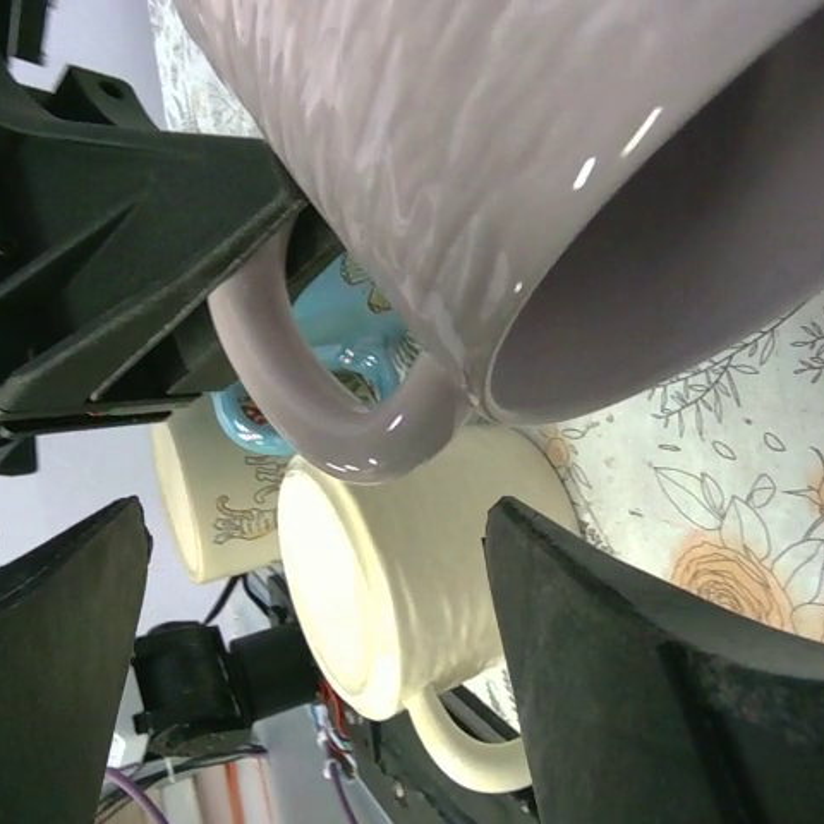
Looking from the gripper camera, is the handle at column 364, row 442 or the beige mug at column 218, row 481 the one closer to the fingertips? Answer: the handle
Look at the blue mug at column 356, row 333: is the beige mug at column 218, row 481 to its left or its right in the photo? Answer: left
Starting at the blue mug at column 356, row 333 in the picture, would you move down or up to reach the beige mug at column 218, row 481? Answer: down
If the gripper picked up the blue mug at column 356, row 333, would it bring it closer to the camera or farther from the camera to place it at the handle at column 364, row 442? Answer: closer
